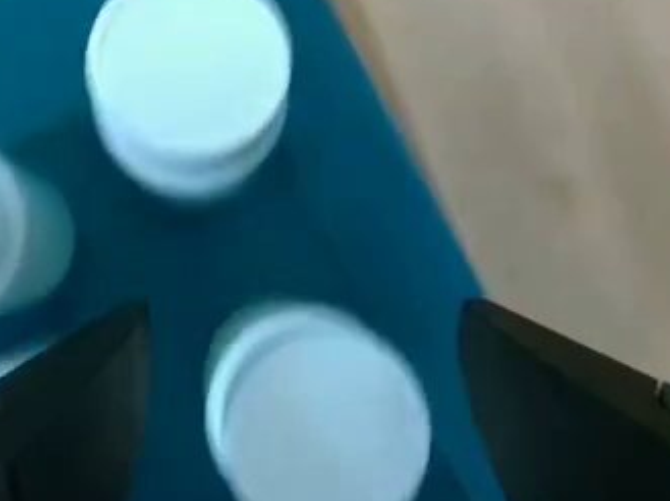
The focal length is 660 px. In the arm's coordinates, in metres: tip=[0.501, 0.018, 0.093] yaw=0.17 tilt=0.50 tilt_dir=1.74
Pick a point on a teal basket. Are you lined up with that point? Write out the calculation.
Teal basket: at (383, 227)
Where the gripper would land: (309, 327)
Gap right in the image ≈ 0.028 m
Gap up in the image ≈ 0.027 m
Image right, in the arm's axes = (cos(yaw), sin(yaw)) = (cos(0.17), sin(0.17)) = (0.986, 0.169)
Image up, in the arm's axes = (-sin(yaw), cos(yaw)) = (-0.169, 0.986)
Move = gap right · image right + gap up · image up = 0.028 · (0.986, 0.169) + 0.027 · (-0.169, 0.986) = (0.023, 0.031) m
Target = tip + move = (0.501, 0.018) + (0.023, 0.031) = (0.524, 0.049) m
Distance to move = √(0.023² + 0.031²) = 0.039 m
Lined up (within 0.02 m)? 0.039 ≥ 0.02, so no
